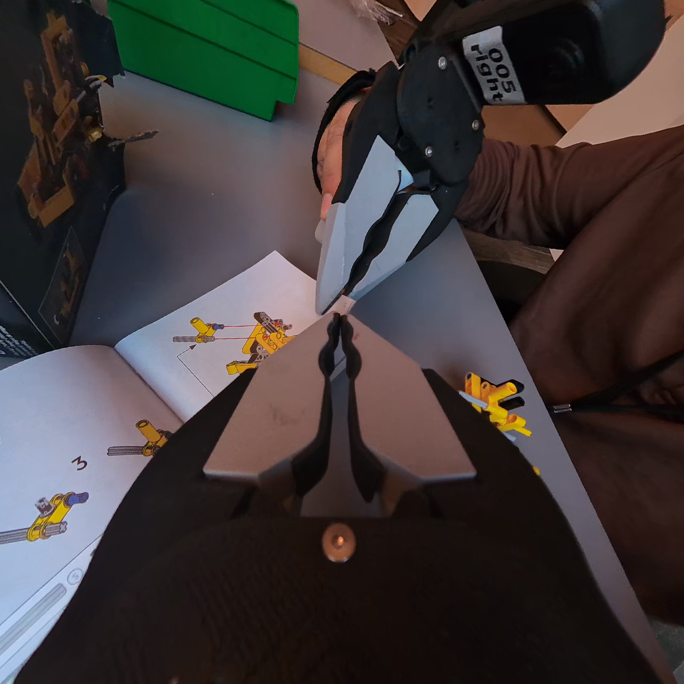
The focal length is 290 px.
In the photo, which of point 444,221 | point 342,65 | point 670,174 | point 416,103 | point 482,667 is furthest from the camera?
point 342,65

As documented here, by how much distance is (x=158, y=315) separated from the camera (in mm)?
182

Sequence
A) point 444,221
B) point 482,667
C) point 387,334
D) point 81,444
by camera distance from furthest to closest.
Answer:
point 387,334, point 444,221, point 81,444, point 482,667

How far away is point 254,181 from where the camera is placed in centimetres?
27.7

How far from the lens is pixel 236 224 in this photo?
242 millimetres

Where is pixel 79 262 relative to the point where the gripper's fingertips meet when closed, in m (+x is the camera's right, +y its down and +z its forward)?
(-0.147, -0.030, 0.009)

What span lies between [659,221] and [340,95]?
0.315m

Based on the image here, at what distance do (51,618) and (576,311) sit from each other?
44.4 centimetres

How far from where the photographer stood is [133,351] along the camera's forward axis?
16.5cm

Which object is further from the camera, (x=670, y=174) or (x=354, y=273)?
(x=670, y=174)

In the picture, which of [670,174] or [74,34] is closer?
[74,34]

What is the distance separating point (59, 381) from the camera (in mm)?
129

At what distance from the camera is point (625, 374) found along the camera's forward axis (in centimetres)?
27.9

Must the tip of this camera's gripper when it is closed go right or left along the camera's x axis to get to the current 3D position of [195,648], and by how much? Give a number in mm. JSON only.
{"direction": "left", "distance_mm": 20}

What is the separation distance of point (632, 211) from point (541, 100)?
25.1 centimetres

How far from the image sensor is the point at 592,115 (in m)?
2.425

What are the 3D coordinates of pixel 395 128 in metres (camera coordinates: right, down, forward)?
(0.030, -0.118, 0.158)

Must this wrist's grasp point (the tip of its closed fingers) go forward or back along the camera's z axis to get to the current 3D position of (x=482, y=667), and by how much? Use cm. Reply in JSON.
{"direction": "back", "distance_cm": 11.4}

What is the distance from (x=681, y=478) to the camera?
0.779 feet

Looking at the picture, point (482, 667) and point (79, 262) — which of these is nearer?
point (482, 667)

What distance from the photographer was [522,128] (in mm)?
3258

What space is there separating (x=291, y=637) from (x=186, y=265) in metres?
0.218

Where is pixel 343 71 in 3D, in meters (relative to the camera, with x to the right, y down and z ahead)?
(0.002, -0.426, 0.452)

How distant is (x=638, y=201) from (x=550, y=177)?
0.377ft

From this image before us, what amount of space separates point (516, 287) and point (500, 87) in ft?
1.254

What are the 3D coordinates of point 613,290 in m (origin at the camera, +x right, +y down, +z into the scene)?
(0.275, -0.052, 0.290)

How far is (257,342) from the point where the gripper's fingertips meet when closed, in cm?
7.4
